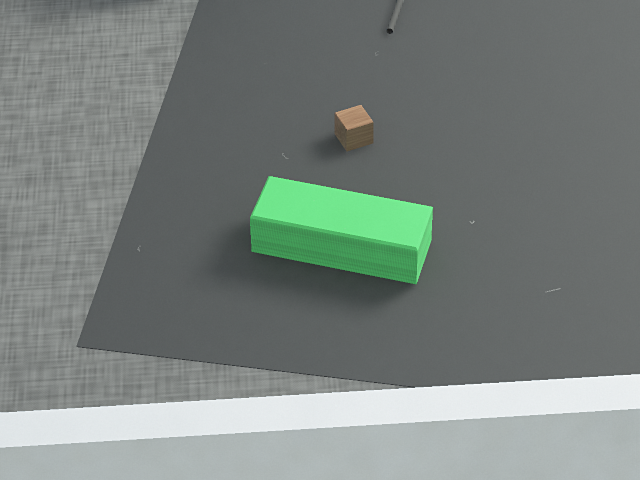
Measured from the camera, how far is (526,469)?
2.613 feet

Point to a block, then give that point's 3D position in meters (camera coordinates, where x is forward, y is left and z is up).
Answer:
[341,229], at (1.094, -0.014, 0.007)

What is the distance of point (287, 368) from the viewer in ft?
3.468

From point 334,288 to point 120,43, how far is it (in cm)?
30.2

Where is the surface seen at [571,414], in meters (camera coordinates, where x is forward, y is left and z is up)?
(0.770, -0.114, -0.079)

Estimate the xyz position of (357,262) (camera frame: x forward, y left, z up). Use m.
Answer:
(1.105, -0.024, -0.015)

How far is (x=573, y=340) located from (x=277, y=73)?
326 mm

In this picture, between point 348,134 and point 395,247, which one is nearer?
point 395,247

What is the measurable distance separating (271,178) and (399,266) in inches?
4.18

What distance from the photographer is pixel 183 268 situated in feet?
3.671

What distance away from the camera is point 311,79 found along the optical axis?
125.3 centimetres

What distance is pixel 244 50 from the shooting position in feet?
4.194

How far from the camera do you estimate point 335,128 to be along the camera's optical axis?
1.204 meters

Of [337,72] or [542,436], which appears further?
[337,72]

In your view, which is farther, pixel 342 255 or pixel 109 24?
pixel 109 24

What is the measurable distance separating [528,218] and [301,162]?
0.537ft

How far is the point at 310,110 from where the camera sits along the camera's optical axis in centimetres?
122.9

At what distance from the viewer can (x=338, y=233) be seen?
109.3cm
